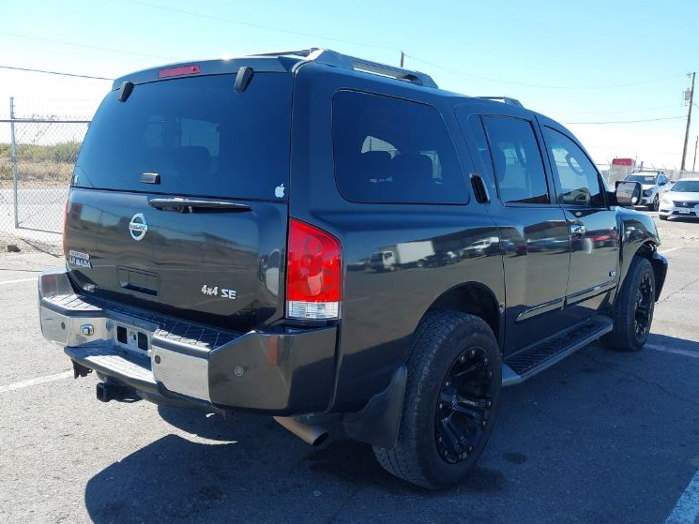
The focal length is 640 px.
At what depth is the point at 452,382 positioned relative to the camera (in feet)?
10.8

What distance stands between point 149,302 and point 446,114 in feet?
6.11

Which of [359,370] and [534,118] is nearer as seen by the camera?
[359,370]

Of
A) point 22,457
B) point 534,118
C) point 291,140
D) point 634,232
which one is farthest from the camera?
point 634,232

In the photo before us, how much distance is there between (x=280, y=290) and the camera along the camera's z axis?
8.42 ft

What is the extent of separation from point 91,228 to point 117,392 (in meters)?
0.86

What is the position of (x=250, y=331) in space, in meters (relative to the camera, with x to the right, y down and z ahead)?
(-0.40, 0.28, 2.59)

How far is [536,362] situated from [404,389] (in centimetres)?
141

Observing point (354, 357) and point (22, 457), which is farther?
point (22, 457)

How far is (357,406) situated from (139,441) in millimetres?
1545

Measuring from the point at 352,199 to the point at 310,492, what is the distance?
1481mm

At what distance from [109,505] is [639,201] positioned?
14.4ft

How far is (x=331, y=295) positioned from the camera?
2.56 metres

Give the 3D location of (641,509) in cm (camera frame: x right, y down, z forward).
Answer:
(142, 121, 310)

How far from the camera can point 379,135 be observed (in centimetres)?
306

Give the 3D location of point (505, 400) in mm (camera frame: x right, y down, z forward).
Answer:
(1098, 979, 4488)

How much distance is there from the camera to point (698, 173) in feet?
152

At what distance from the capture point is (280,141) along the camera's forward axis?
2662mm

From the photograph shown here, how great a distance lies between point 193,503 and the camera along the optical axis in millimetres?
2995

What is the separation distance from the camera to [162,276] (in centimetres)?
291

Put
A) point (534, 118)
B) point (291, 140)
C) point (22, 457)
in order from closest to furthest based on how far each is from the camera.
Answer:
1. point (291, 140)
2. point (22, 457)
3. point (534, 118)

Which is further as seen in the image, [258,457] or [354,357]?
[258,457]

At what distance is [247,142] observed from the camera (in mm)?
2759
